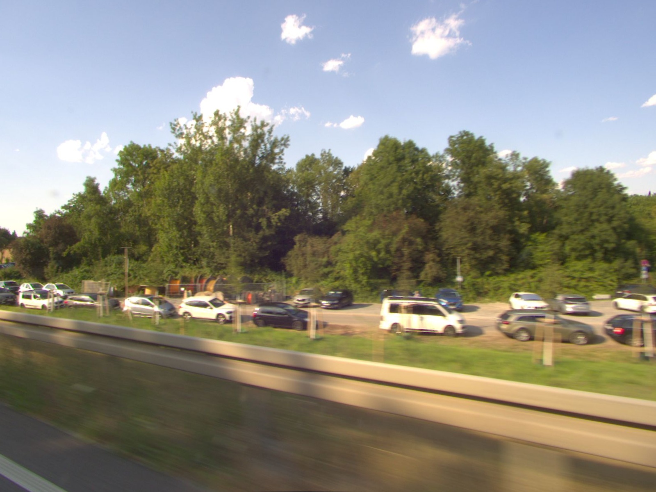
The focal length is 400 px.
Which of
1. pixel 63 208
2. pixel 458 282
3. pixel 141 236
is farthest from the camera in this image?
pixel 63 208

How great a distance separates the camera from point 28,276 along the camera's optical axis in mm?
47597

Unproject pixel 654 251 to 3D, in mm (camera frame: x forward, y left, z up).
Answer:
(46091, -35348, -662)

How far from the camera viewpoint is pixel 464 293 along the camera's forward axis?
39.6m

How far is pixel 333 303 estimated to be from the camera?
32.9 m

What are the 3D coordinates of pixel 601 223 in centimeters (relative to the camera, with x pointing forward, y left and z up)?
(4292, -2776, 221)

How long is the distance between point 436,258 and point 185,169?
30675 mm

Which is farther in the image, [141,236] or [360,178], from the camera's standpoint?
[360,178]

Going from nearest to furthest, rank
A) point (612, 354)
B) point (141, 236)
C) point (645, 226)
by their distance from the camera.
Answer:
point (612, 354)
point (645, 226)
point (141, 236)

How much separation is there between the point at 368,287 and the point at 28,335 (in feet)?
116

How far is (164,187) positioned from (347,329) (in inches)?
1198

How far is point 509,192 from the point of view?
42993 millimetres

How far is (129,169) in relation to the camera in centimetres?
5897

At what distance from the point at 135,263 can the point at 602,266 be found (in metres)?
52.7

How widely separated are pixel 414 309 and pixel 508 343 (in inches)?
205

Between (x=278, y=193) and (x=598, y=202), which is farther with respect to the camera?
(x=278, y=193)

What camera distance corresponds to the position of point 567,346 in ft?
72.6

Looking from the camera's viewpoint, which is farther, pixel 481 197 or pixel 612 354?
pixel 481 197

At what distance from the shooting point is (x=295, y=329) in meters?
25.4

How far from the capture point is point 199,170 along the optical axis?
46.7 m

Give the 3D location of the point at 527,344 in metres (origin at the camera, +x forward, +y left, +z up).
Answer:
(22.47, -10.77, -5.13)

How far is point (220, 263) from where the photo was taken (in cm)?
4210

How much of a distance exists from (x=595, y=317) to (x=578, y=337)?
35.5 feet
